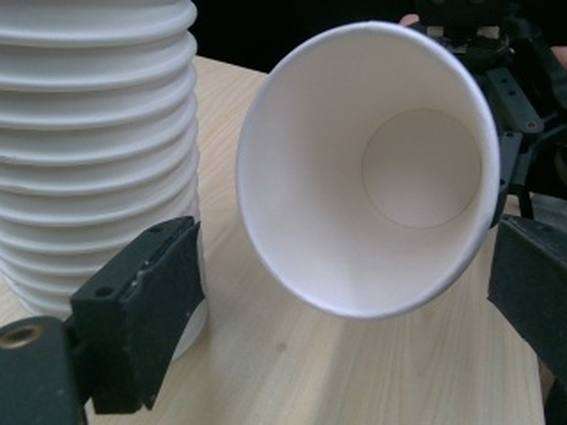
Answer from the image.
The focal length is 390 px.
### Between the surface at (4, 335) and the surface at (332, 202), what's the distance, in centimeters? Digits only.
11

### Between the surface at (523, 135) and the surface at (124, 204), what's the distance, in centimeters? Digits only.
16

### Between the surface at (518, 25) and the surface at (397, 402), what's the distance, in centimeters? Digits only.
21

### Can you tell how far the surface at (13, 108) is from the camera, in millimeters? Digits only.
116

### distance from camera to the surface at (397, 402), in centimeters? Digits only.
21

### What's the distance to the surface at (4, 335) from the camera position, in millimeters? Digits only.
65

